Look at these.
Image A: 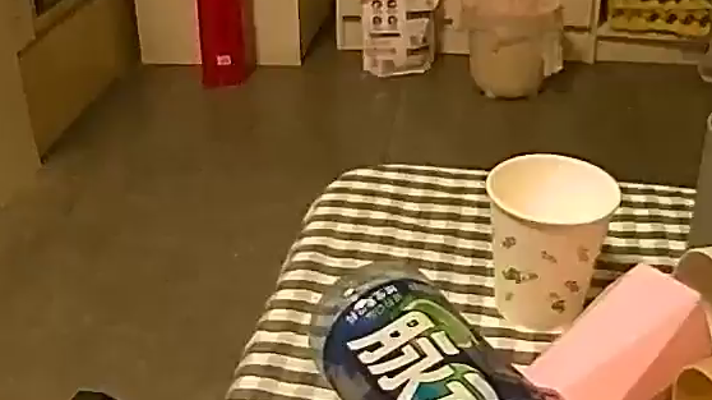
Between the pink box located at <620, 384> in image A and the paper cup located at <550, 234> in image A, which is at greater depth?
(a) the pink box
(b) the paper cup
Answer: b
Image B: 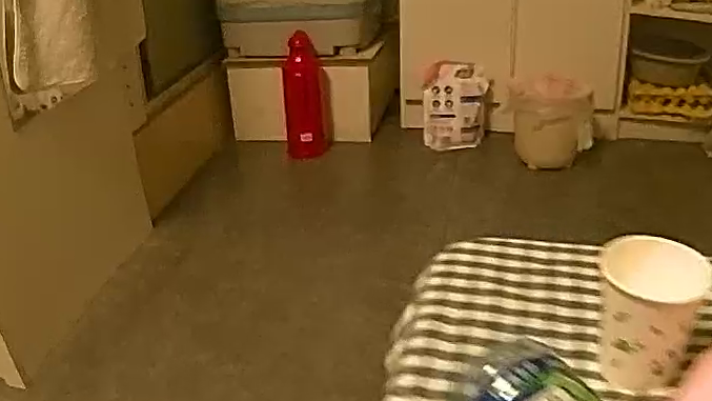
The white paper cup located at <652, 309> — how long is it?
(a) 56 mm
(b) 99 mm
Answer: b
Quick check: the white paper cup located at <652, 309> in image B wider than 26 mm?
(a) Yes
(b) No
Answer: a
